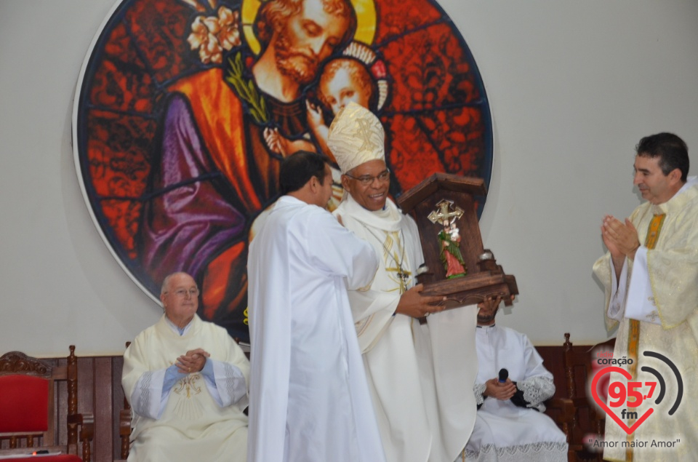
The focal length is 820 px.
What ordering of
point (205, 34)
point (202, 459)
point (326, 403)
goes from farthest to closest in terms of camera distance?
1. point (205, 34)
2. point (202, 459)
3. point (326, 403)

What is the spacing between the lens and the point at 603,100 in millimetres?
7609

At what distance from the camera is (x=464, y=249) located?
477cm

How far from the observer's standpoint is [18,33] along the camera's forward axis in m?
6.49

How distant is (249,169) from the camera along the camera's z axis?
674cm

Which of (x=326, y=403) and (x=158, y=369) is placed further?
(x=158, y=369)

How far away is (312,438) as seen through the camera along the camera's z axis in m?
4.11

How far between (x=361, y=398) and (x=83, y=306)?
9.95 feet

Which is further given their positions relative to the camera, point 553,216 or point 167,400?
point 553,216

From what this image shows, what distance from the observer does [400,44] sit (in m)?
7.19

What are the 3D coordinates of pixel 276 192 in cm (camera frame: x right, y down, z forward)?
(-60, -32, 677)

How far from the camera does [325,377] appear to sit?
4176 millimetres

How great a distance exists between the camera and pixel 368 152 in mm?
4969

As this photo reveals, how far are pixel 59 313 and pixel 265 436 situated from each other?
288 centimetres

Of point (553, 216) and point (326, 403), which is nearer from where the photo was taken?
point (326, 403)

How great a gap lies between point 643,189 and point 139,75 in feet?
12.9

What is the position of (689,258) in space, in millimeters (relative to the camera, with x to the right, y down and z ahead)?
(1839, 149, 4438)

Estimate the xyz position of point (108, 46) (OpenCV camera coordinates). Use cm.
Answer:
(-189, -146, 648)

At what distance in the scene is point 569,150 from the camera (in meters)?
7.51

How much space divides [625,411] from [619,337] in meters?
0.45

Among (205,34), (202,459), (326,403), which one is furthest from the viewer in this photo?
(205,34)

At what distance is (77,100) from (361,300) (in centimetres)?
309

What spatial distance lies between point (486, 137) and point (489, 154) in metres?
0.16
